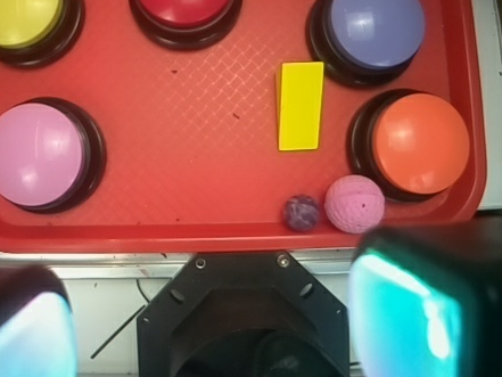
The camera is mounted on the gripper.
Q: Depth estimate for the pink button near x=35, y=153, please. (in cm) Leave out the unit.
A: 24.5
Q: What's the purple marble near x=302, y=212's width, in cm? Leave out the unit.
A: 2.5
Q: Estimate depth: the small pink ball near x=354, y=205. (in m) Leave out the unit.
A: 0.248
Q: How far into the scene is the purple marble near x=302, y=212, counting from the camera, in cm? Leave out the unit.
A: 26.1
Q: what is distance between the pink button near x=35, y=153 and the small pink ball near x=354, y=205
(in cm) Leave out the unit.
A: 21.4
